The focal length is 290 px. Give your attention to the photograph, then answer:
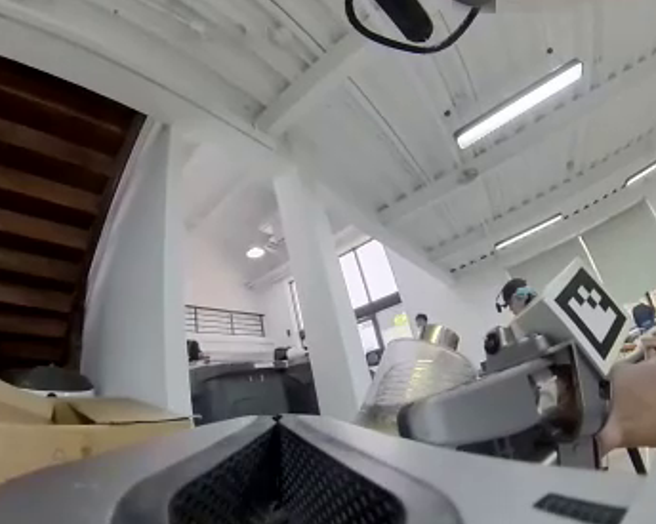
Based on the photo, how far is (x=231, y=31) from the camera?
1331 mm

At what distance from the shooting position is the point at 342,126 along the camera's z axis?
88.05 inches

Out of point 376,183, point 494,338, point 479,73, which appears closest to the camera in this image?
point 494,338

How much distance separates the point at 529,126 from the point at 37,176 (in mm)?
4273

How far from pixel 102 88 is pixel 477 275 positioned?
5992 mm

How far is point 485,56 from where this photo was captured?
6.118ft

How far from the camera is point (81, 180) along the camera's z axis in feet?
4.65

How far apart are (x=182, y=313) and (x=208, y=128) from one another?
1.18 m

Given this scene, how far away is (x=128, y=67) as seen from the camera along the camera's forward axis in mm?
1079

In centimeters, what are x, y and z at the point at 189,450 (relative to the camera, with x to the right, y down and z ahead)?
(-4.0, 5.8, 7.1)

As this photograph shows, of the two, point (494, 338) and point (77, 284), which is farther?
point (77, 284)

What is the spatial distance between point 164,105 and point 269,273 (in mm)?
3251

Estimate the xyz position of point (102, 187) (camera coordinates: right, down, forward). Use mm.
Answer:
(-1500, -522, 1538)

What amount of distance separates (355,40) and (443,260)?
408.7cm

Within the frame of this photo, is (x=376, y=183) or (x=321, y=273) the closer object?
(x=321, y=273)

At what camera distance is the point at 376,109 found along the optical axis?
214.3cm

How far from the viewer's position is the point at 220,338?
13.604 feet

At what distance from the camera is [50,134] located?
1.17 m

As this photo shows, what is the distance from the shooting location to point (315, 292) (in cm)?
169.0

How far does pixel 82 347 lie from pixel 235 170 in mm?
2302

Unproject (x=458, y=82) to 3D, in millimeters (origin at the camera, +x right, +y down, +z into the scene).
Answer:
(1082, -1413, 2057)

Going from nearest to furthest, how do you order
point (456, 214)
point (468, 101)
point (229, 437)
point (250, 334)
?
point (229, 437) < point (468, 101) < point (456, 214) < point (250, 334)

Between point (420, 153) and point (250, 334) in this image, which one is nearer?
point (420, 153)
